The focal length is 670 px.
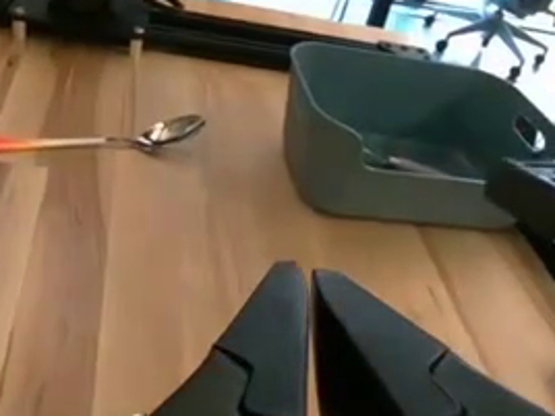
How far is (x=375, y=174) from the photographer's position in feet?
1.515

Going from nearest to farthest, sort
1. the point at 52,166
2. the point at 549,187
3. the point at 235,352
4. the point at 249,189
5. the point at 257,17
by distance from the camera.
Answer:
the point at 235,352 < the point at 549,187 < the point at 52,166 < the point at 249,189 < the point at 257,17

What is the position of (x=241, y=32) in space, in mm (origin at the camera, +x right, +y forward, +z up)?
(-39, 700, 186)

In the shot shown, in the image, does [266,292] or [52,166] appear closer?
[266,292]

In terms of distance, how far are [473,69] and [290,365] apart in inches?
21.78

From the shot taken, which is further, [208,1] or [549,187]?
[208,1]

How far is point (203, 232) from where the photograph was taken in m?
0.441

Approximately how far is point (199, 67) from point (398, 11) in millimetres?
3175

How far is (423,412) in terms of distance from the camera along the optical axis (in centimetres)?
6.2

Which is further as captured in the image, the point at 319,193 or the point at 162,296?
the point at 319,193

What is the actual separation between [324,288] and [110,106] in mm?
481

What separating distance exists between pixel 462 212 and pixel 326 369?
43.5 centimetres

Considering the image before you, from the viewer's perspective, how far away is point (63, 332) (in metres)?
0.346

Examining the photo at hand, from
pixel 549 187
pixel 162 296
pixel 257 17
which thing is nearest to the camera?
pixel 549 187

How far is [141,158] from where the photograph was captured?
0.492m

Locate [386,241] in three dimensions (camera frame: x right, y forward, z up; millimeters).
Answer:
(77, 483, -23)

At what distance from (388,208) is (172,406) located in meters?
0.434

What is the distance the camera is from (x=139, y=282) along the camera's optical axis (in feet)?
1.275

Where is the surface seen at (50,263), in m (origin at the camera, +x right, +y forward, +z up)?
(-0.130, 0.383, -0.032)

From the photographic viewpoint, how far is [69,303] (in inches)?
14.26

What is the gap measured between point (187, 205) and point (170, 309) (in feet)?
0.327

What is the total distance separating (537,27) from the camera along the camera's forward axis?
3486 mm

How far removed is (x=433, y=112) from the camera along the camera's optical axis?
23.44 inches
